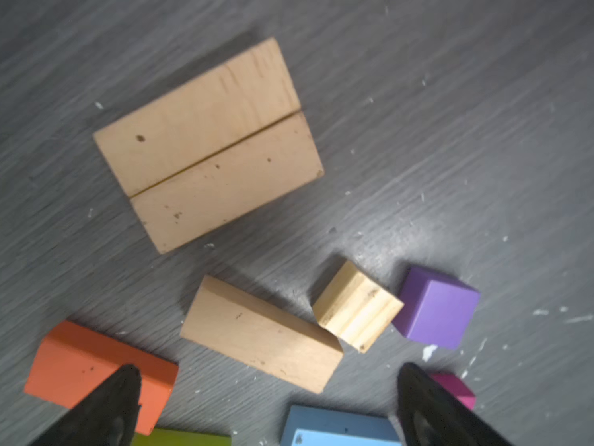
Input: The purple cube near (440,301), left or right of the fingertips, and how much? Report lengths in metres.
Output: I'd say 0.083 m to the right.
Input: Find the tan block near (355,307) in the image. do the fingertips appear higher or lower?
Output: The fingertips are lower in the image.
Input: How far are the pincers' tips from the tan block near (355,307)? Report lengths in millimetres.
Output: The fingertips are 54 mm from the tan block near (355,307).
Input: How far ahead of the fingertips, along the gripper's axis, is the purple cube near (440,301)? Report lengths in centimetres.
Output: About 3.4 cm, forward only.
